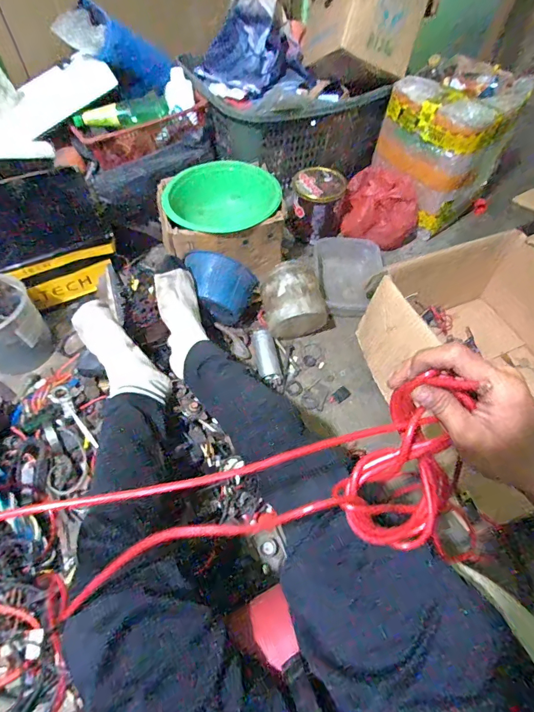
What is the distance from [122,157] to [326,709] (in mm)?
1101

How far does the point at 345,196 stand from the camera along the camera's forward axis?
1.075 metres

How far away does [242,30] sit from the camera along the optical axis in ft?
3.538

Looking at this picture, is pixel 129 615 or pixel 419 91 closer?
pixel 129 615

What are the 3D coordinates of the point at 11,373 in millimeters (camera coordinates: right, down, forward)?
(-588, 41, 901)

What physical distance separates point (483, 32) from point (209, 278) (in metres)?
1.247

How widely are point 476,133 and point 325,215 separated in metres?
0.395

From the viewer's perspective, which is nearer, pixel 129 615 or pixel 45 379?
pixel 129 615

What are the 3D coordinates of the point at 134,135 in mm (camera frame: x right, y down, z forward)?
(-326, -541, 960)

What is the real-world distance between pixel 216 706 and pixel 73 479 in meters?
0.500

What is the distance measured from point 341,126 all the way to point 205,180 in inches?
17.32

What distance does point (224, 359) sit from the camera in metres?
0.831

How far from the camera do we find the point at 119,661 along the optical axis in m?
0.365

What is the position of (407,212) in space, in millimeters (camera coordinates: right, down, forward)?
(409, -417, 1139)

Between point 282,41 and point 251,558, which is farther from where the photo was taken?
point 282,41

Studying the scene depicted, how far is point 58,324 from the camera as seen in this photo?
98.1 cm

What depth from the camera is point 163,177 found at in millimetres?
1013

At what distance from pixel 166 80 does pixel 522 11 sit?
3.512 ft

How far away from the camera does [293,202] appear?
1078mm

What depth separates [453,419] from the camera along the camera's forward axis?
29.3cm

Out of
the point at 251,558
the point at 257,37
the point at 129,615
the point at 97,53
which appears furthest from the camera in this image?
the point at 257,37

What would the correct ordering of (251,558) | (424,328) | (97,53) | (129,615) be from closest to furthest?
1. (129,615)
2. (251,558)
3. (424,328)
4. (97,53)

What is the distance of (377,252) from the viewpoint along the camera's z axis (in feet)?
3.505
